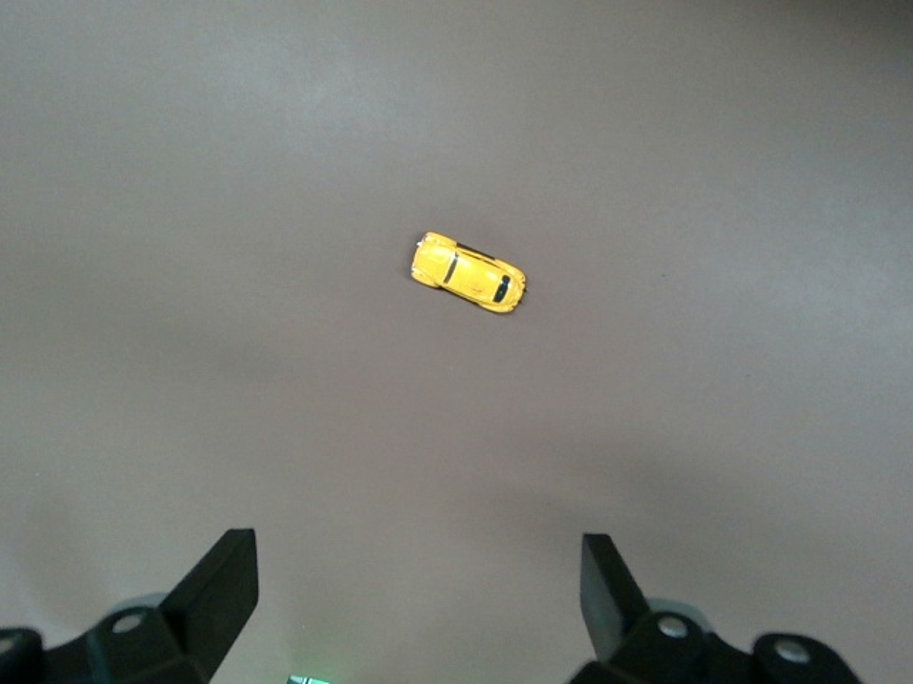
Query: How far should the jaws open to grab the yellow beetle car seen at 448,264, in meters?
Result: About 0.043 meters across.
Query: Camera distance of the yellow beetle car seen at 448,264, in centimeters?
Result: Roughly 49.8 centimeters from the viewpoint.
